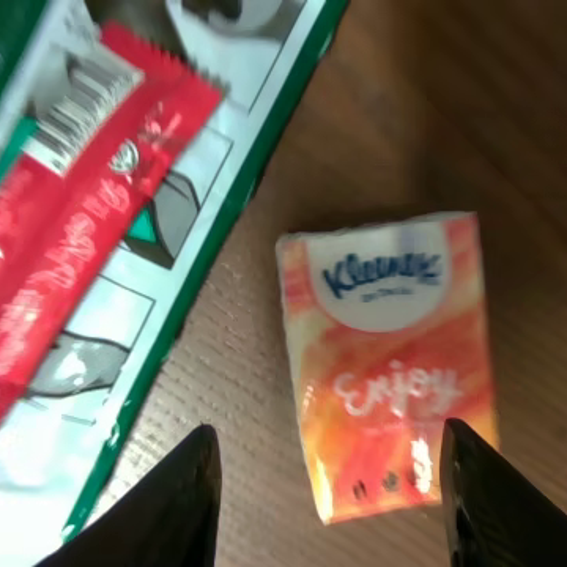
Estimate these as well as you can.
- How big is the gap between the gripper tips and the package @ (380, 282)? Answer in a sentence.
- The distance from the fingertips to the package @ (380, 282) is 1.9 inches.
